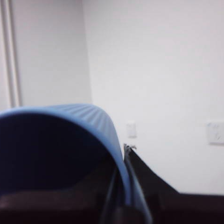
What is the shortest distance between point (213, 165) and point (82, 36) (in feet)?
3.278

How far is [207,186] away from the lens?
862mm

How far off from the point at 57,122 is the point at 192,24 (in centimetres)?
84.9

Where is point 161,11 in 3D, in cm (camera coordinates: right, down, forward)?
(22.3, -45.6, 94.4)

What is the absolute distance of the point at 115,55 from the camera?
1.163 metres

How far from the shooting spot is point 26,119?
0.462 ft

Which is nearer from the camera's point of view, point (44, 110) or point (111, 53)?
point (44, 110)

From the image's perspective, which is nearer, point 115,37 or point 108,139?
point 108,139

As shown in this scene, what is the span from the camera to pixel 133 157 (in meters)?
0.112

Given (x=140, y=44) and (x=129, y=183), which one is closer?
(x=129, y=183)

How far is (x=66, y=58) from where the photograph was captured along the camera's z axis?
123.4 centimetres

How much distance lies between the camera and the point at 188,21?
2.799ft

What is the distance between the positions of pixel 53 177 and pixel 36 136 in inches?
1.42

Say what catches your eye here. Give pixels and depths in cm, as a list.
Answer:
- blue ribbed cup [51,140]: 17.2 cm

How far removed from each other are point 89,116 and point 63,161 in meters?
0.064

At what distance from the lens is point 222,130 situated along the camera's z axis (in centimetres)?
78.6

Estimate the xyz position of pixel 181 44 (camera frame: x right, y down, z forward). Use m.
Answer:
(0.298, -0.288, 0.885)

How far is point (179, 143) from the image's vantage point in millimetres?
950
